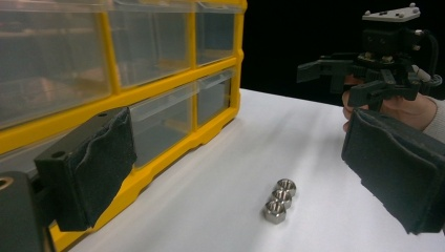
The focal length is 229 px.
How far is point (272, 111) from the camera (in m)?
0.502
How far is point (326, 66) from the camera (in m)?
0.338
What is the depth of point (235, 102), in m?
0.438
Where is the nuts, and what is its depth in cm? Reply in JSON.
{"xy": [280, 200], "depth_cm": 25.5}
